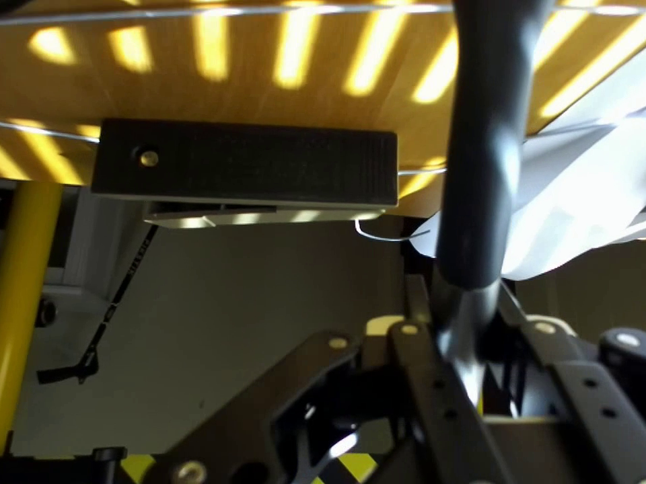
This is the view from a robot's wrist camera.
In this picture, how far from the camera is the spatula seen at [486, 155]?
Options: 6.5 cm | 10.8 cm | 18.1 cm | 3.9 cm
10.8 cm
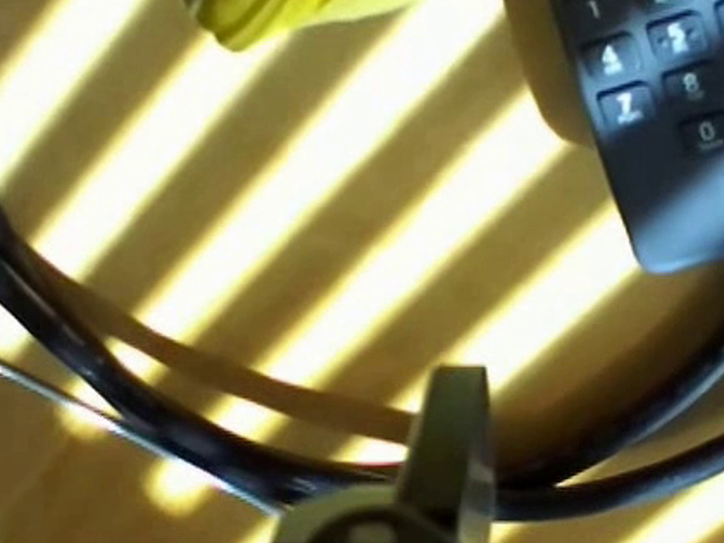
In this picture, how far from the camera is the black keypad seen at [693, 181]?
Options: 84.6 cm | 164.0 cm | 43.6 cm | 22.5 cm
22.5 cm
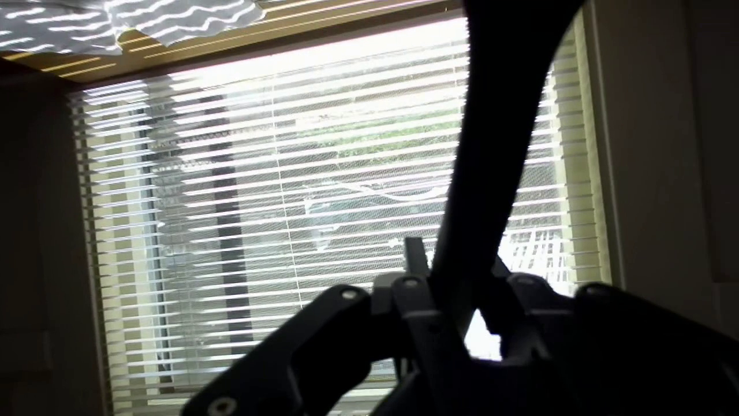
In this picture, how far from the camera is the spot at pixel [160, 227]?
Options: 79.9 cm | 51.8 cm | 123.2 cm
79.9 cm
